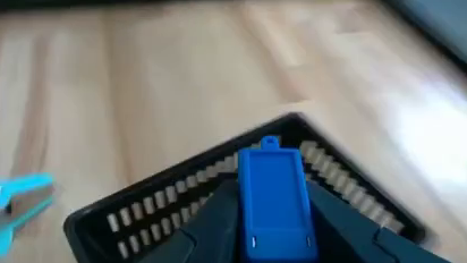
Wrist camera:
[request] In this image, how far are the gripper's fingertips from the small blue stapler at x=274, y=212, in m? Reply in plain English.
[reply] The distance from the fingertips to the small blue stapler at x=274, y=212 is 0.020 m.
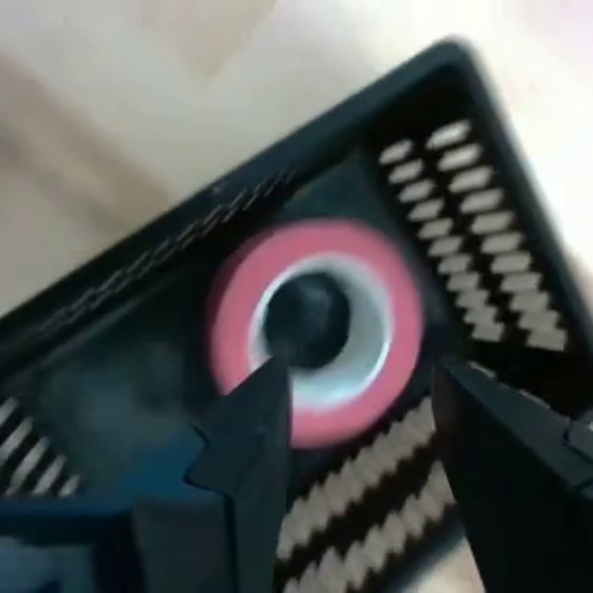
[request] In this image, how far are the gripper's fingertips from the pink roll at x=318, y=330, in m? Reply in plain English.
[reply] The distance from the fingertips to the pink roll at x=318, y=330 is 0.061 m.
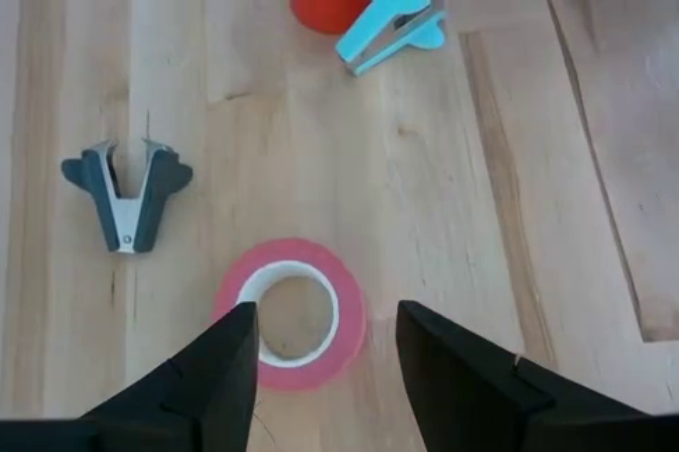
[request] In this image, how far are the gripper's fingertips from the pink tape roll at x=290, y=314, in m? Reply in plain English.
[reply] The distance from the fingertips to the pink tape roll at x=290, y=314 is 0.099 m.
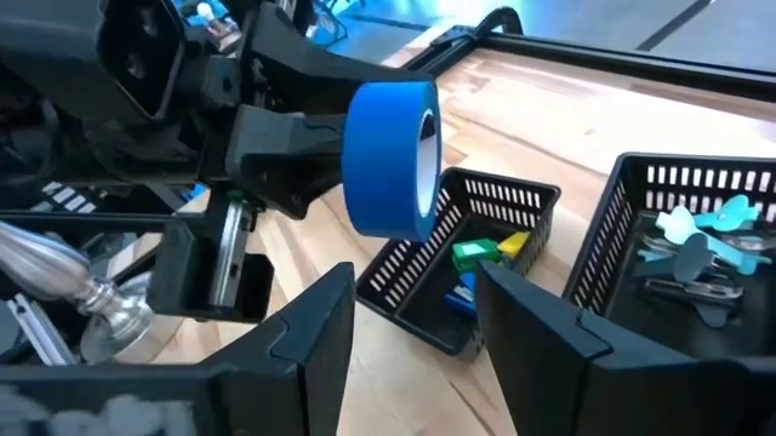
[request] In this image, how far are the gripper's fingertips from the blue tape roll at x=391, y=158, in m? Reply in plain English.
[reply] The distance from the fingertips to the blue tape roll at x=391, y=158 is 0.044 m.
